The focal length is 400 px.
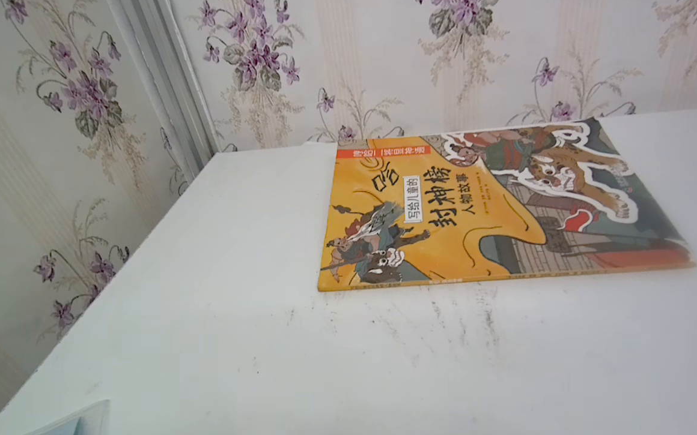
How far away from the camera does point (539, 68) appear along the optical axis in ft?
1.424

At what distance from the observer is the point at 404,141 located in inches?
15.35

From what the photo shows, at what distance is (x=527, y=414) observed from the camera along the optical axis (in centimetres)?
18.3

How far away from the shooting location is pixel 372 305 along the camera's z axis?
0.846 feet

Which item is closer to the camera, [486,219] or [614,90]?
[486,219]

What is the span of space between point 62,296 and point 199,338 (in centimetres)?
17.7

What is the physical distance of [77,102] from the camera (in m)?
0.389

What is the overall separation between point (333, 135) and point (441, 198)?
8.74 inches

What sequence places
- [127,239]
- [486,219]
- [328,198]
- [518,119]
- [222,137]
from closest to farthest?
1. [486,219]
2. [328,198]
3. [127,239]
4. [518,119]
5. [222,137]

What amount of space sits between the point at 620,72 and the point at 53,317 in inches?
22.48

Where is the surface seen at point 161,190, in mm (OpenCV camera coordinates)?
(-223, -28, 487)

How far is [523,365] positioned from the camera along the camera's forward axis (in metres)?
0.205

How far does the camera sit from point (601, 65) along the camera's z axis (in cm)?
42.2

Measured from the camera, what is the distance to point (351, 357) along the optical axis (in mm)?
228

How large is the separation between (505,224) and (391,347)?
12.3 centimetres

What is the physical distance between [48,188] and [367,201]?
273 millimetres

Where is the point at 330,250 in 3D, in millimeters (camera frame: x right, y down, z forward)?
(-13, 24, 301)

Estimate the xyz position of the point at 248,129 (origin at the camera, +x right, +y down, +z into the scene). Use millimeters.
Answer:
(-128, -102, 532)

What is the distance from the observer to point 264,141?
535 millimetres

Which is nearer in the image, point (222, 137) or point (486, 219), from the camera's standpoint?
point (486, 219)

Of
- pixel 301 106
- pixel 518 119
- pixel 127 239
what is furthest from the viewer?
pixel 301 106

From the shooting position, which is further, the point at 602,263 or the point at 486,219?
the point at 486,219

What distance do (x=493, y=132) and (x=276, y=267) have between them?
226 mm
